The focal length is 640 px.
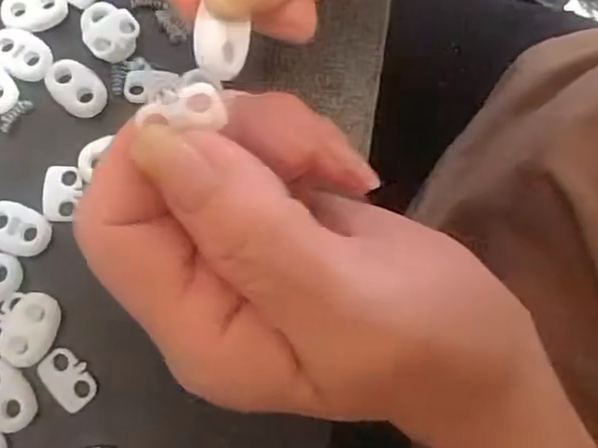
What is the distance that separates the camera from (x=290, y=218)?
12.9 cm

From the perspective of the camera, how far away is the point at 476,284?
0.501 ft

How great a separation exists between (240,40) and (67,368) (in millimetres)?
111

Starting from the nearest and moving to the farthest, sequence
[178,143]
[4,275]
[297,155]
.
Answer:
[178,143] < [297,155] < [4,275]

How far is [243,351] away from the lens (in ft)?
0.443

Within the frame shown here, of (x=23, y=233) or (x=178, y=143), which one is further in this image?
(x=23, y=233)

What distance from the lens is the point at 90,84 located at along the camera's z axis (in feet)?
0.666

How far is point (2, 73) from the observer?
20.1cm

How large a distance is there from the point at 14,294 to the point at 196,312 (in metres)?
0.087

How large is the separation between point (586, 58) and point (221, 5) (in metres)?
0.334

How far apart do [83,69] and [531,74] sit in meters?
0.301

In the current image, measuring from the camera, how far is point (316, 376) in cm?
13.5

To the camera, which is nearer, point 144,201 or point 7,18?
point 144,201

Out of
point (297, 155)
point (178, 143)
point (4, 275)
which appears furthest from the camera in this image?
point (4, 275)

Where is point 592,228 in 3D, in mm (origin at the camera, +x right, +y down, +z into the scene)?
(124, 1, 296)

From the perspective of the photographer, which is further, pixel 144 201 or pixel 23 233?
pixel 23 233

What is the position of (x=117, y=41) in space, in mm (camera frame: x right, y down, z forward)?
(-60, -60, 204)

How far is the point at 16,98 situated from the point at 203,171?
108mm

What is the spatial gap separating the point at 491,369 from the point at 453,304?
0.017 m

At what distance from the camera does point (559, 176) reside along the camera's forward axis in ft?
1.033

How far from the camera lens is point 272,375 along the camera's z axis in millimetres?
137

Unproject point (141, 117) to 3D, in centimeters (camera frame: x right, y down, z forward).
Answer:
(-3.3, -2.2, 13.0)

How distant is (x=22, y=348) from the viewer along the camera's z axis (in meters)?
0.186
